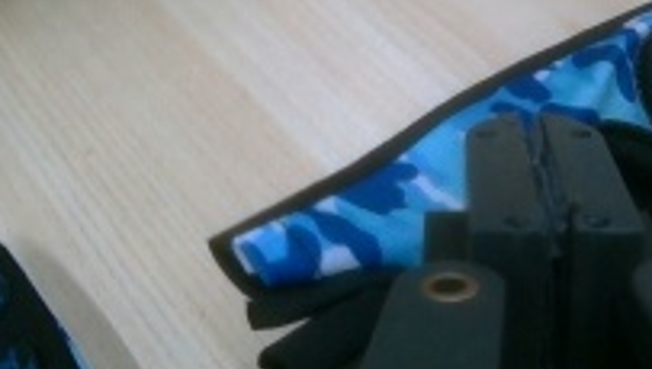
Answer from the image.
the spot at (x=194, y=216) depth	17.0 cm
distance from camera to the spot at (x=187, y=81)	19.1 cm
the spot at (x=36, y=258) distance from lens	17.6 cm
